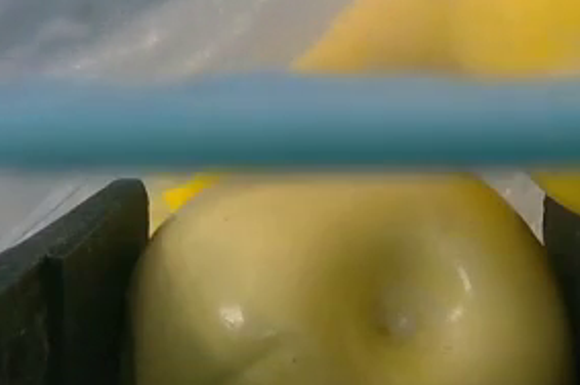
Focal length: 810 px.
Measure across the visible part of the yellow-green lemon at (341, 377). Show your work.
True size: about 6.2 cm
Endpoints: (128, 377), (570, 377)
Apparent size = 570 - 128 = 442 px
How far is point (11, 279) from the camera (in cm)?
9.4
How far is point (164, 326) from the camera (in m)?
0.109
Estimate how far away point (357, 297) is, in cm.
11.1
